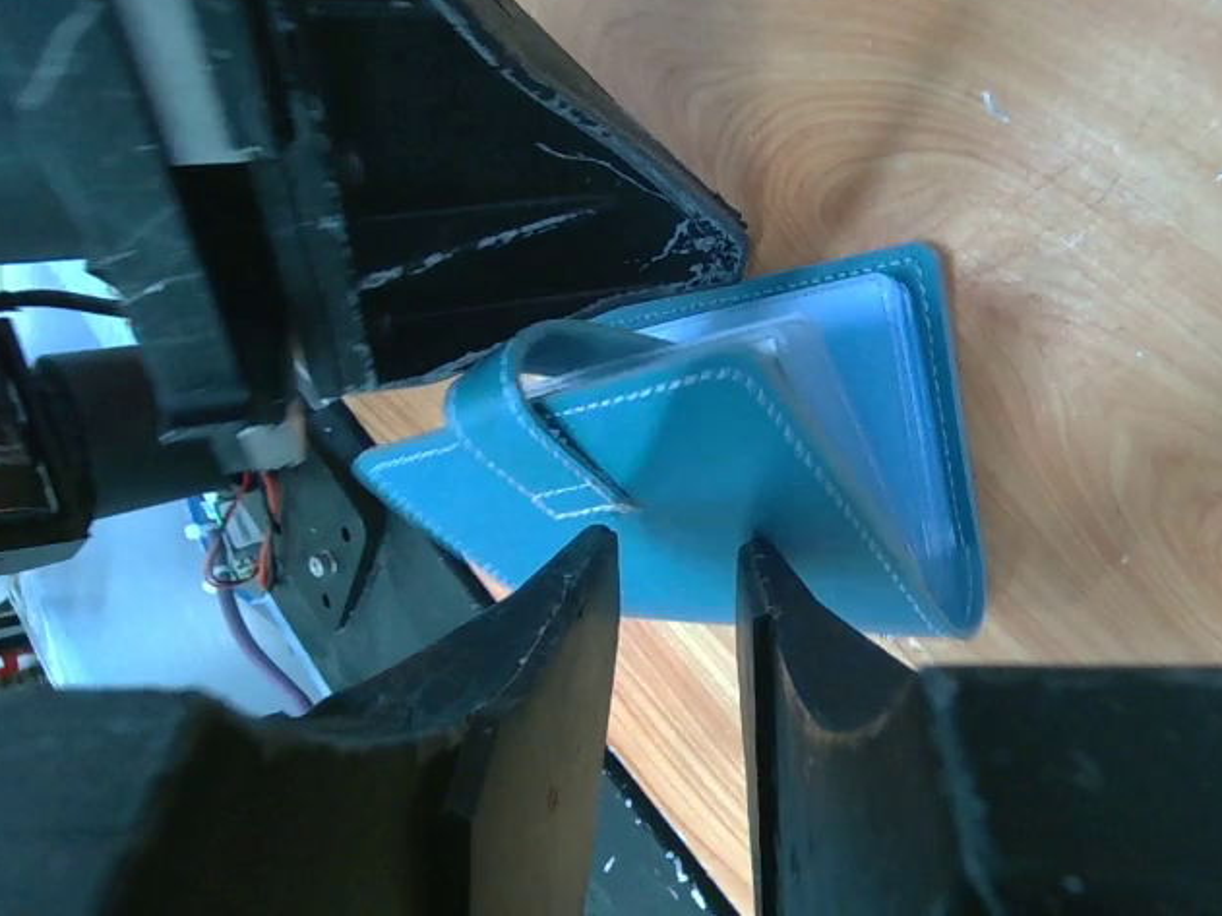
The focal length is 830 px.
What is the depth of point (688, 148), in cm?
18.3
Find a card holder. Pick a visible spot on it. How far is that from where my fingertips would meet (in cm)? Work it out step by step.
Where the fingertips would meet: pixel (674, 547), depth ≈ 14.9 cm
Card holder: pixel (713, 417), depth ≈ 12.7 cm
Forward = object depth - fingertip depth = 12.7 - 14.9 = -2.2 cm
Right of the fingertips ≈ 0.7 cm
Down from the fingertips ≈ -2.2 cm
Straight-line distance = sqrt(forward^2 + right^2 + down^2) = sqrt((-2.2)^2 + 0.7^2 + (-2.2)^2) = 3.2 cm
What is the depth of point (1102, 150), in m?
0.133
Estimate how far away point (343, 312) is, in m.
0.125
